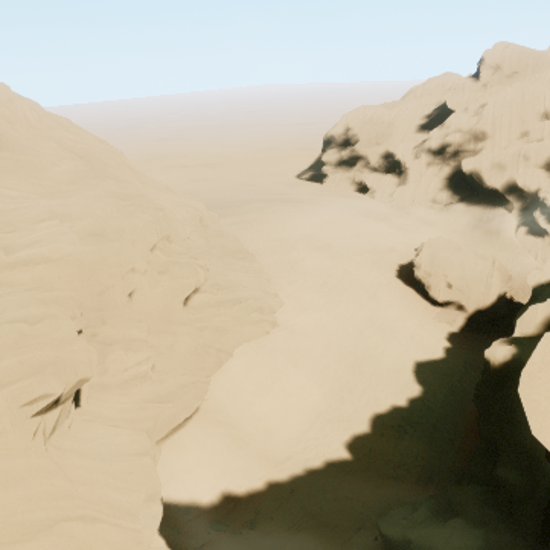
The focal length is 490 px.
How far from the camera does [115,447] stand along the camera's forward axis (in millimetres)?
20649

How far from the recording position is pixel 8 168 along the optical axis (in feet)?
97.0

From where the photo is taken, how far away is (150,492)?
22246 millimetres

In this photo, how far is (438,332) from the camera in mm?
41081

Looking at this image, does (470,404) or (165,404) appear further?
(470,404)

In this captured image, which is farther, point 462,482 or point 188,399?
point 188,399

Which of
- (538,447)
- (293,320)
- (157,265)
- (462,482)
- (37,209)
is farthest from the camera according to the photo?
(293,320)

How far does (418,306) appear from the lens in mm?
44165

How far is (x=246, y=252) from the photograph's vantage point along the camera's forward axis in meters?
49.0

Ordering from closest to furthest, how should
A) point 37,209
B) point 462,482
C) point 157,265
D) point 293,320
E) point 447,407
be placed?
point 462,482, point 37,209, point 157,265, point 447,407, point 293,320

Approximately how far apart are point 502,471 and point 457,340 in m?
22.5

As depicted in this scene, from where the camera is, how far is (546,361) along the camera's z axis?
536 cm

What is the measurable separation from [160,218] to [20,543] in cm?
2176

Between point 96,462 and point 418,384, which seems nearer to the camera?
point 96,462

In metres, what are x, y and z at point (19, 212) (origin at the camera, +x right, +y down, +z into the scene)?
(-12.02, -3.27, 25.78)

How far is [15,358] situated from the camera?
16.8 metres

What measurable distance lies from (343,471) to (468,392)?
11.4 m

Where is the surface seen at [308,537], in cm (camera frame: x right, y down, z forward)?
(178, 1136, 2375)

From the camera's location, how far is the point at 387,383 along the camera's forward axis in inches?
1413

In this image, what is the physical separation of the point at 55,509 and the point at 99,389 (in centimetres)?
876

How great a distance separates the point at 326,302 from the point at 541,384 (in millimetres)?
38218

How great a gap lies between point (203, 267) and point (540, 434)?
3148 centimetres

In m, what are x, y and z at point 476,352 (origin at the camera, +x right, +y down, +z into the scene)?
(16.57, 6.29, 39.10)
